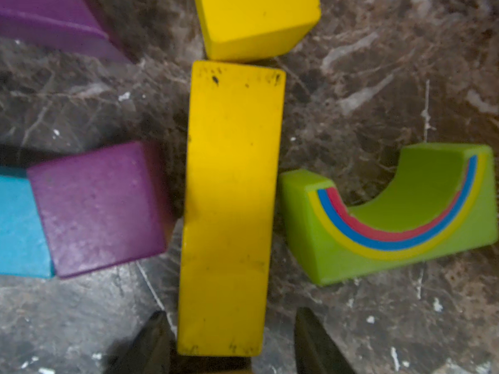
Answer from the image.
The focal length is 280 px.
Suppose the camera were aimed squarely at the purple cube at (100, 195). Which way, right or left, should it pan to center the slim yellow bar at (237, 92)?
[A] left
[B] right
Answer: [B] right
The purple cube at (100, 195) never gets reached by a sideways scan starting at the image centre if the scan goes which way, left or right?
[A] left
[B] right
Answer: [B] right
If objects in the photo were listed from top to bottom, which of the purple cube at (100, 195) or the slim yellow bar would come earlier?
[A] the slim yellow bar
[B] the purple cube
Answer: [A] the slim yellow bar
